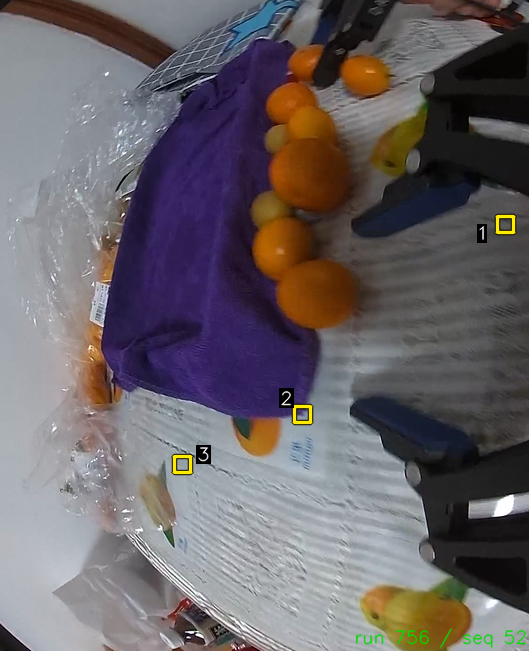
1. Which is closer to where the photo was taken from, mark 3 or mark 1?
mark 1
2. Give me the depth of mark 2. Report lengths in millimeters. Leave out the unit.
129
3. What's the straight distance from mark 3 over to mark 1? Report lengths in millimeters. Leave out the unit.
257
